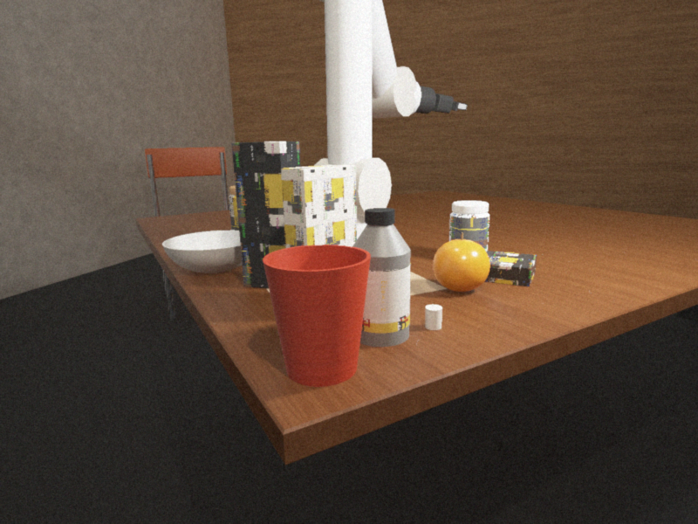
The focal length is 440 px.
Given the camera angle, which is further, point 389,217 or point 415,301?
point 415,301

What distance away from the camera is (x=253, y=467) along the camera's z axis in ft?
3.947

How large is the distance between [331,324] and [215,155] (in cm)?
238.2

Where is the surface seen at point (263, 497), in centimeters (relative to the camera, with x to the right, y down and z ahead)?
(-21.2, 58.7, 110.0)

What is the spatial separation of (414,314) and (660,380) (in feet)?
5.021

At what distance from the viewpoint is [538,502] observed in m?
1.064

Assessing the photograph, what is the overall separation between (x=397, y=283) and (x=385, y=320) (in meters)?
0.040

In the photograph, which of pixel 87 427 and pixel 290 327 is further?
pixel 87 427

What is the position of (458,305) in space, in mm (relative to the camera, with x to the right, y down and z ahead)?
(137, 54, 554)

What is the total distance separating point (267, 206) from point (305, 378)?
296mm

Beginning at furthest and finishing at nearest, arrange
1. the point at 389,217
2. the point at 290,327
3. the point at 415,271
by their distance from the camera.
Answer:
the point at 415,271 > the point at 389,217 > the point at 290,327

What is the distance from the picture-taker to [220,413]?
4.764 ft

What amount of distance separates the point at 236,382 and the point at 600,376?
5.274ft

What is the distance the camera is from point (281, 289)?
349 mm

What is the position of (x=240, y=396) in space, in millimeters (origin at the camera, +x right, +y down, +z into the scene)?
(-382, 471, 1551)

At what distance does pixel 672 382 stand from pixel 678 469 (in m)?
0.511

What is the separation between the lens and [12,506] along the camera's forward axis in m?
1.092

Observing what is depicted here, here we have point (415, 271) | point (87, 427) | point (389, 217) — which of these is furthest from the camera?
point (87, 427)

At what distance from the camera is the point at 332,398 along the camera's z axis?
0.356 m

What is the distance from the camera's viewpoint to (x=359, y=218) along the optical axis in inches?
28.67

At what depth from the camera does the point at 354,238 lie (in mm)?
551

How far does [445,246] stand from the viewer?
0.589 metres

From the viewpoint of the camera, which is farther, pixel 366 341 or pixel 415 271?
pixel 415 271
